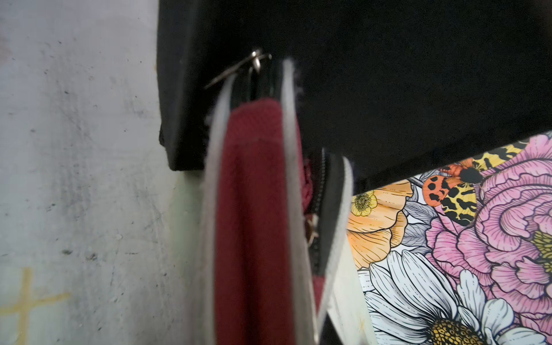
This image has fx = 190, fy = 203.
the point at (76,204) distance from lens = 0.111 m.
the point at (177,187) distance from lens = 0.154 m.
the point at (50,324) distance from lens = 0.093 m.
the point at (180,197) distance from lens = 0.154 m.
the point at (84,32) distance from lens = 0.137 m.
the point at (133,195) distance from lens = 0.131 m.
